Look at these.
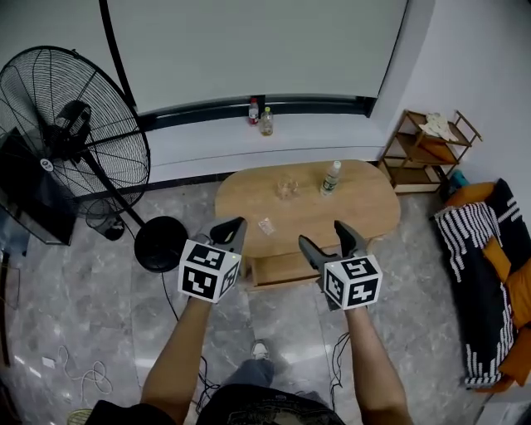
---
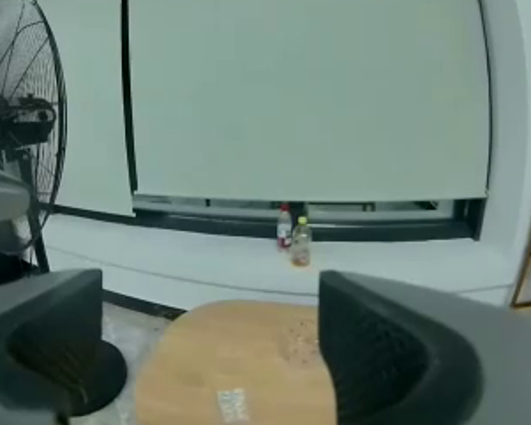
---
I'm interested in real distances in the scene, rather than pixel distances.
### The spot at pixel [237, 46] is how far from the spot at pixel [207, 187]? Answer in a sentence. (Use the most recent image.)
The spot at pixel [207, 187] and the spot at pixel [237, 46] sit about 689 mm from each other.

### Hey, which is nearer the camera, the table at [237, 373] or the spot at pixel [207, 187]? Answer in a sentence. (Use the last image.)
Between the table at [237, 373] and the spot at pixel [207, 187], the one closer to the camera is the table at [237, 373].

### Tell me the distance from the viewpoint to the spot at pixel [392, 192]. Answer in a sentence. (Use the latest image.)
The camera sees the spot at pixel [392, 192] at a depth of 1198 mm.

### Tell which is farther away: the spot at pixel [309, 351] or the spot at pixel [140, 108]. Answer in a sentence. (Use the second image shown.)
When the spot at pixel [309, 351] and the spot at pixel [140, 108] are compared by camera distance, the farther is the spot at pixel [140, 108].

